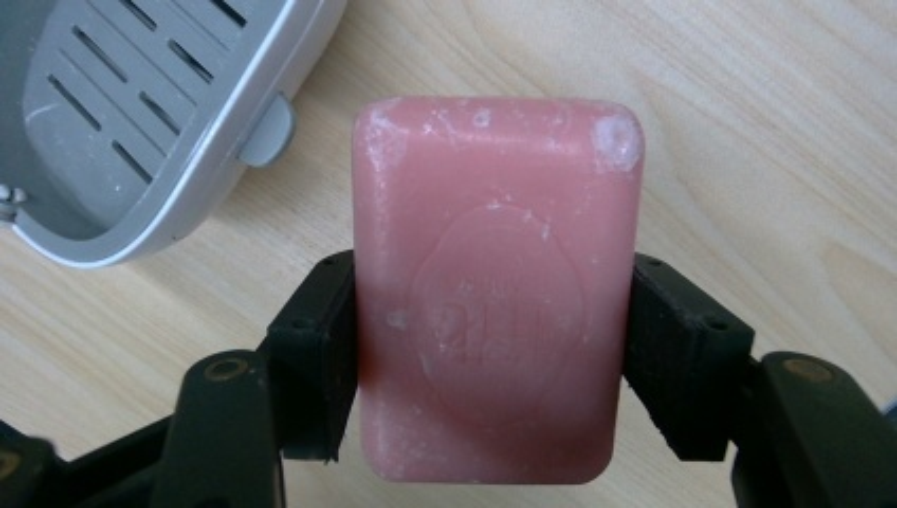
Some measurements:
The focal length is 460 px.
[request] Would you mind estimating how wide the pink soap is?
[reply] 4.9 centimetres
[request] Work out how far the grey soap dish is from the camera's viewpoint.
[reply] 12.4 centimetres
[request] The length of the pink soap is what?
[reply] 7.1 centimetres
